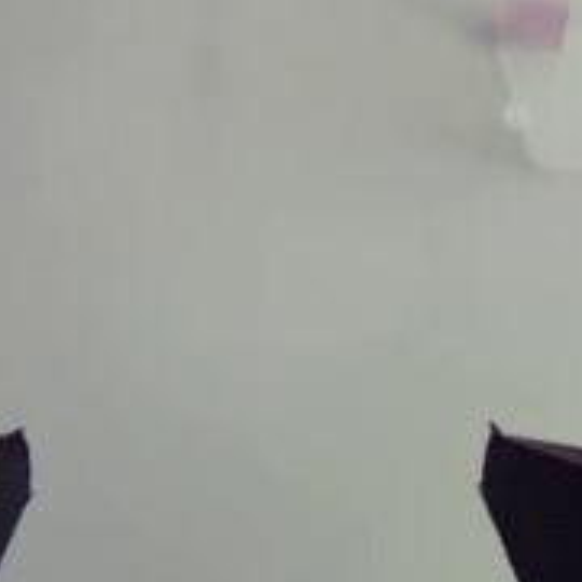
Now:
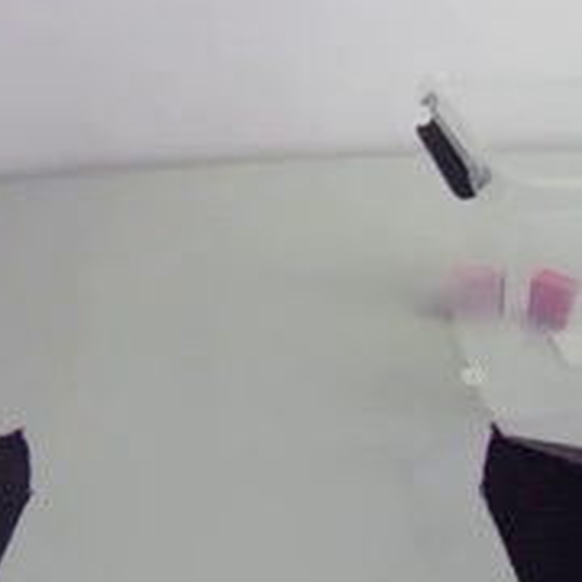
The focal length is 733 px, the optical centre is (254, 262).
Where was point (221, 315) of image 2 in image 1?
[238, 17]
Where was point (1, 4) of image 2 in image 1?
out of view
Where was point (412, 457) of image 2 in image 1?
[437, 197]
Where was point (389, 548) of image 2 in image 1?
[402, 300]
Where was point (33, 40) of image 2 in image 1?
out of view
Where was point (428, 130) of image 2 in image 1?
out of view
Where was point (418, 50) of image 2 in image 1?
out of view
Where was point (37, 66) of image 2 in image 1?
out of view
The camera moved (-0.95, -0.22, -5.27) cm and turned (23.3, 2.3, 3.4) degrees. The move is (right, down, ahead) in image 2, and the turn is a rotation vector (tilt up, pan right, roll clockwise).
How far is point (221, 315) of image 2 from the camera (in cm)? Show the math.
Match in image 1: (238, 17)
Lens distortion: too large to triangulate
Depth: about 56.2 cm
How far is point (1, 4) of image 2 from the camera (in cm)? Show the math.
Match in image 1: out of view, so can't triangulate
Depth: about 71.7 cm
